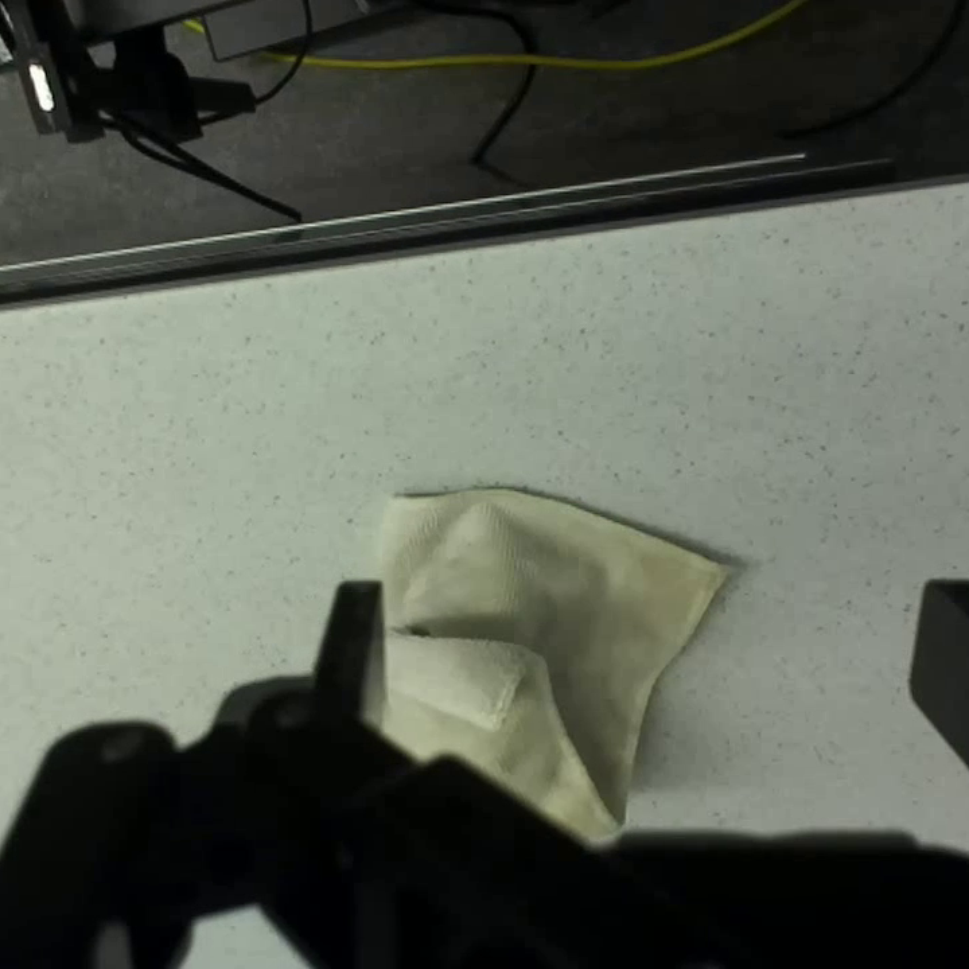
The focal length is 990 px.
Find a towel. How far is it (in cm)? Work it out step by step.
Pixel: (571, 606)
Edges: (381, 581), (649, 698)
Apparent size = √((649 - 381)² + (698 - 581)²) = 292 px
Physical size ≈ 12.9 cm
Distance from the camera = focal length × physical size / apparent size = 990 × 12.9 / 292 = 43.7 cm
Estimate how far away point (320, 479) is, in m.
0.429
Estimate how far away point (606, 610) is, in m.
0.422
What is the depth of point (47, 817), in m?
0.098
